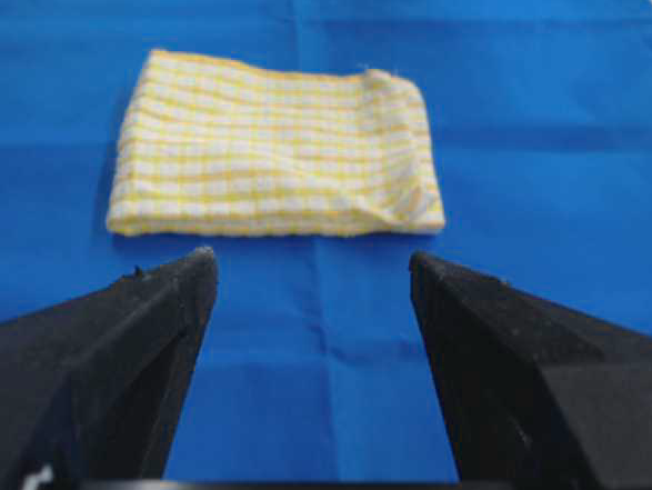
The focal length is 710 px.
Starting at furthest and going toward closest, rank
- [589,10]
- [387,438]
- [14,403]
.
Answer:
[589,10] → [387,438] → [14,403]

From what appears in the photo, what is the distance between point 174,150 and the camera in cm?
41.3

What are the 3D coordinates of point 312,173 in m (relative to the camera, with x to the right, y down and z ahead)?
(-0.008, -0.042, 0.419)

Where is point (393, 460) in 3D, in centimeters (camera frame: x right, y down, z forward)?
(3.1, 9.8, 32.1)

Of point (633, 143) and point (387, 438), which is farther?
point (633, 143)

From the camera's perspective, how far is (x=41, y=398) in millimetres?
89

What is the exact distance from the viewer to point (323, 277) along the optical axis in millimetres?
377

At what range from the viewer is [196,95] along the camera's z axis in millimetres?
450

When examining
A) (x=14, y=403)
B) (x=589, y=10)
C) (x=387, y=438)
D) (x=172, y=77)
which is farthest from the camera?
(x=589, y=10)

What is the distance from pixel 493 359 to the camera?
4.29 inches

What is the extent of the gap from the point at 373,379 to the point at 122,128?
21.7cm

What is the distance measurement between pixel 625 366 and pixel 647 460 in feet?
0.039

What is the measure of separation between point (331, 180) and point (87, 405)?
332mm

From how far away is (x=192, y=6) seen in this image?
531 millimetres

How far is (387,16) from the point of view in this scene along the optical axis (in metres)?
0.539

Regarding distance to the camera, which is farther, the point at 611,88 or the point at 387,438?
the point at 611,88

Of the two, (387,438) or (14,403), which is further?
(387,438)

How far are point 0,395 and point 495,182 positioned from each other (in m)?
0.380

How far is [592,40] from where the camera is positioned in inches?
21.39

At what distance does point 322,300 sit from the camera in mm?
370

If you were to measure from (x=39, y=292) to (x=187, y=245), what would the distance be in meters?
0.080

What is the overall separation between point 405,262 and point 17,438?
31.4 cm

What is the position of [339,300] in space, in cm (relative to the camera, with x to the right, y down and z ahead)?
(0.7, 2.9, 37.0)
